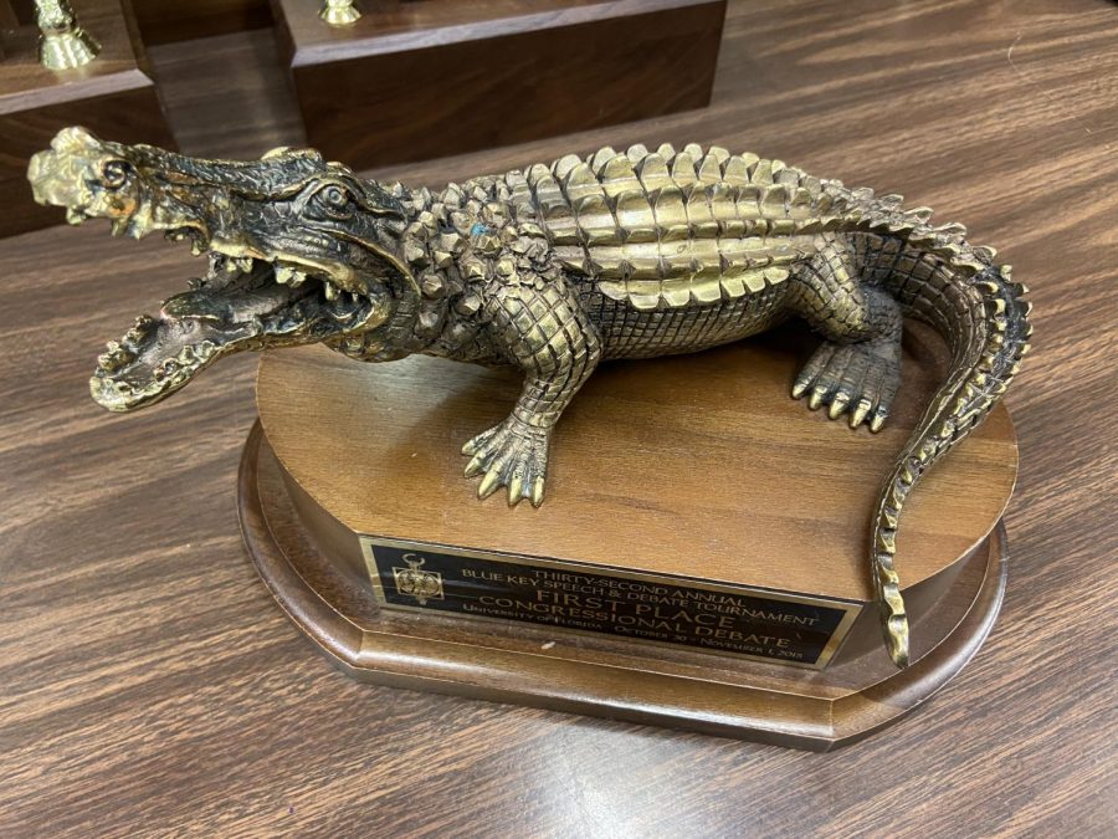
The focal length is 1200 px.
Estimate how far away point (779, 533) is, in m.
0.410
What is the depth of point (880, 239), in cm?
43.5
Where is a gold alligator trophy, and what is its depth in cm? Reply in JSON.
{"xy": [558, 285], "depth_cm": 39.4}
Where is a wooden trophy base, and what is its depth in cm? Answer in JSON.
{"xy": [625, 538], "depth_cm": 40.8}
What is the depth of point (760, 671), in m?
0.433
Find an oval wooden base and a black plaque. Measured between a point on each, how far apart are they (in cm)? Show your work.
Oval wooden base: pixel (599, 661), depth ≈ 43.5 cm
Black plaque: pixel (608, 599), depth ≈ 41.9 cm
Offset in the image plane ≈ 2.5 cm
Depth offset = 43.5 - 41.9 = 1.6 cm
Distance = sqrt(offset in the image plane^2 + depth offset^2) = sqrt(2.5^2 + 1.6^2) = 3.0 cm
